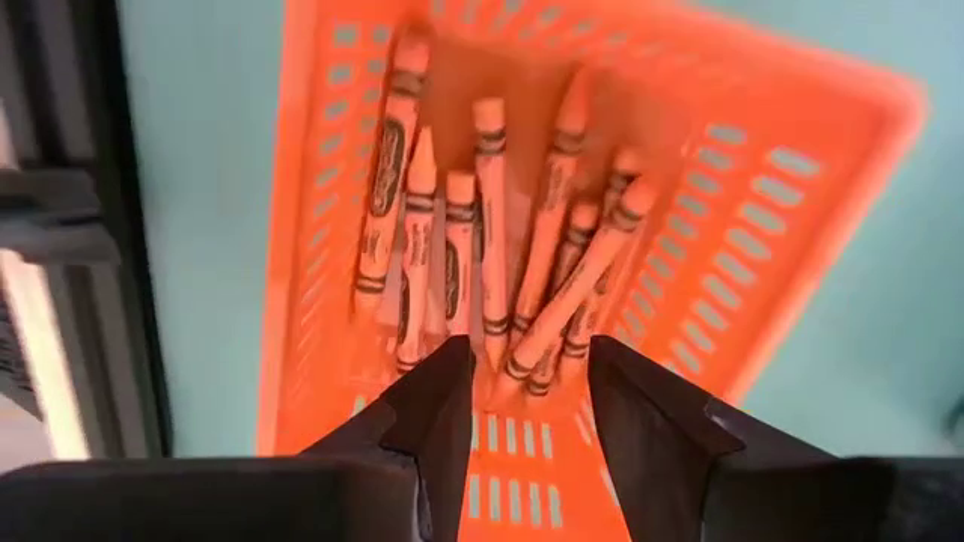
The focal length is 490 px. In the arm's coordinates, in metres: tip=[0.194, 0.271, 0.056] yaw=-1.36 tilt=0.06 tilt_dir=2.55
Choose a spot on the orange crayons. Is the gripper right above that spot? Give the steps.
Orange crayons: pixel (494, 241)
Where the gripper would land: (525, 275)
Error right in the image ≈ -0.011 m
Error up in the image ≈ 0.012 m
Image right, in the arm's axes = (cos(yaw), sin(yaw)) = (cos(-1.36), sin(-1.36)) = (0.209, -0.978)
Image up, in the arm's axes = (-sin(yaw), cos(yaw)) = (0.978, 0.209)
Move = error right * image right + error up * image up = -0.011 * (0.209, -0.978) + 0.012 * (0.978, 0.209) = (0.009, 0.013) m
Goal = tip + move = (0.194, 0.271) + (0.009, 0.013) = (0.203, 0.284) m
Distance to move = sqrt(0.009^2 + 0.013^2) = 0.016 m
Lined up (within 0.02 m)? 0.016 < 0.02, so yes
